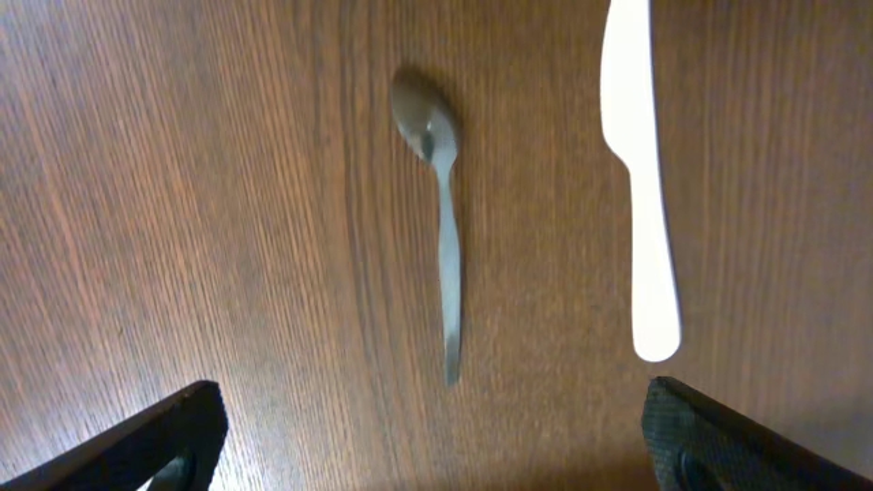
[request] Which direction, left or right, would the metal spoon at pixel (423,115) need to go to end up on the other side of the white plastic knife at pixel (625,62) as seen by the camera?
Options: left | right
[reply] right
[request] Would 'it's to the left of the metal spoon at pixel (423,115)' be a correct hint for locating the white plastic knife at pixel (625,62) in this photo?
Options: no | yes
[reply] no
